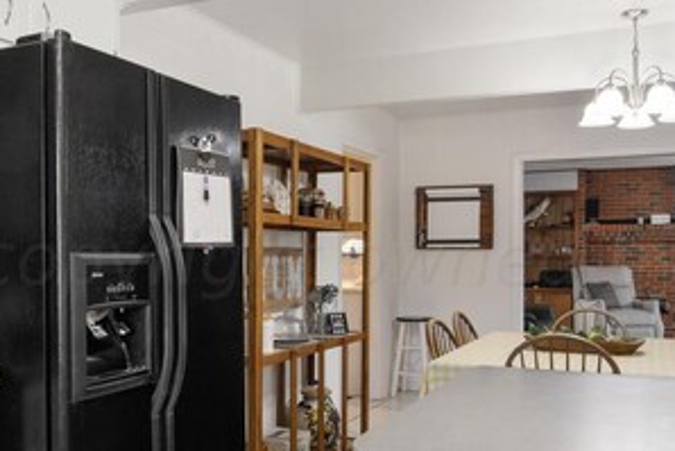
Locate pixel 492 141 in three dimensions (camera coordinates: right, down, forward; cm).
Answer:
(133, -72, 680)

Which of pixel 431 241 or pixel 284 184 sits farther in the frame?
pixel 431 241

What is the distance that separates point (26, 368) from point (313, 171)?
2.96 m

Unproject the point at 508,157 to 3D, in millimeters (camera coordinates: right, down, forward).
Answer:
(1455, -574, 6733)

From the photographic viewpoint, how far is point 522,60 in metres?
4.60

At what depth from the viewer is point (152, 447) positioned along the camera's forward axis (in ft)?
7.17

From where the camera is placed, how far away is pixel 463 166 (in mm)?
6883

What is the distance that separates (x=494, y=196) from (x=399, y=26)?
2798mm

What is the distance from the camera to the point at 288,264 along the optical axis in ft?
14.7

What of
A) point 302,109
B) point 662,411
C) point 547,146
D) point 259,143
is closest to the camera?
point 662,411

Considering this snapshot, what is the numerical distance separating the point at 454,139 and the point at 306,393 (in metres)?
3.34

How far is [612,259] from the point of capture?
10358 millimetres

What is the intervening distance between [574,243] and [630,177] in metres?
1.11

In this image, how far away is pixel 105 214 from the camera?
2.04m

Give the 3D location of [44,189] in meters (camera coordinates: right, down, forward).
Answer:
(-0.74, -0.09, 1.88)

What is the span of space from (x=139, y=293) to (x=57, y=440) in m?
0.48

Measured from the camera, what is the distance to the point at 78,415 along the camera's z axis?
190cm

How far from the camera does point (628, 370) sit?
358 centimetres

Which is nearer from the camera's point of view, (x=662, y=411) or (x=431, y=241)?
(x=662, y=411)

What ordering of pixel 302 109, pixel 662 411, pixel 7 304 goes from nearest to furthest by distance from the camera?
pixel 662 411, pixel 7 304, pixel 302 109

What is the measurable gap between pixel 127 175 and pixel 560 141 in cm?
508

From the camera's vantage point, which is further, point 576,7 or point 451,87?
point 451,87

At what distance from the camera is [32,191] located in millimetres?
1895
